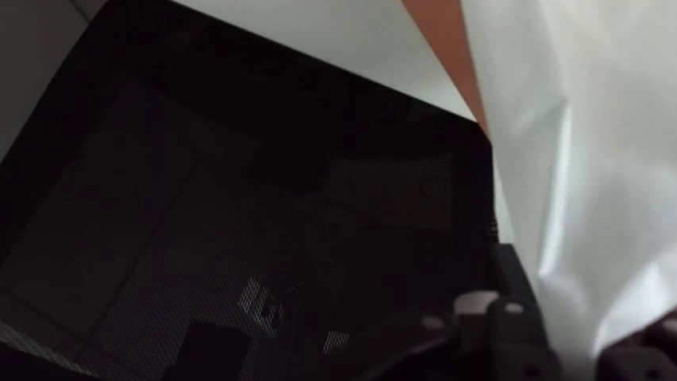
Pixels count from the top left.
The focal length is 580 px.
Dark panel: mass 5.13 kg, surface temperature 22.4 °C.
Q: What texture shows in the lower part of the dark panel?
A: It has a fine mesh-like pattern of tiny dots or lines.
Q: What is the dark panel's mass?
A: The dark panel's mass is 5.13 kg.
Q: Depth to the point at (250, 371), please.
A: 549 millimetres
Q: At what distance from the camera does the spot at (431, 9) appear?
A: 245 millimetres
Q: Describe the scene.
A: A large, dark panel with a fine mesh-like texture fills much of the view, tilted against a pale grey background. Shiny whitish material hangs down on the right, beside a narrow orange-brown strip. Dark gripper parts are visible along the bottom edge.
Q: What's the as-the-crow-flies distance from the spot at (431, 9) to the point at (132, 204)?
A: 449 millimetres
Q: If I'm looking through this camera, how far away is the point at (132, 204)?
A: 612 millimetres
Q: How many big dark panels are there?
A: There is one big dark panel.
